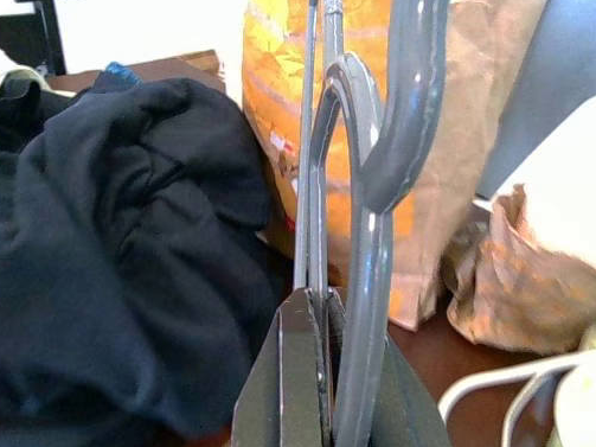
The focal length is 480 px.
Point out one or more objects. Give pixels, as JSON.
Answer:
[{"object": "grey hanger", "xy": [415, 87]}]

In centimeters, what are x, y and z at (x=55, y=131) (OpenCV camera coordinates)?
(-14.1, -5.4, 27.4)

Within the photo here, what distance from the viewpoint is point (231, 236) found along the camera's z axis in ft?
1.036

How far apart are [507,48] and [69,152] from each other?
260 millimetres

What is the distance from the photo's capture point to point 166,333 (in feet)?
0.800

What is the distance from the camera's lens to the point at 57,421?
0.219 meters

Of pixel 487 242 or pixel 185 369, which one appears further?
pixel 487 242

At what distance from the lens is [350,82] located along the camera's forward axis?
0.069 m

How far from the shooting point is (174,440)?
0.872 ft

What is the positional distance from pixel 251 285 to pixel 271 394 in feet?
0.798

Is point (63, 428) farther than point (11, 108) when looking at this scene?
No

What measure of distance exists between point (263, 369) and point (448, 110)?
0.825ft

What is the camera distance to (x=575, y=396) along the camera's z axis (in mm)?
312

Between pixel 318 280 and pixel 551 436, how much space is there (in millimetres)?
262

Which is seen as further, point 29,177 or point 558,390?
point 558,390

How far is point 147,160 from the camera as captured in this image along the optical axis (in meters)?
0.297

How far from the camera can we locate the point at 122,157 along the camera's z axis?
0.288 metres

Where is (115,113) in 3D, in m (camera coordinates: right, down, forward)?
(-0.118, -0.071, 0.306)
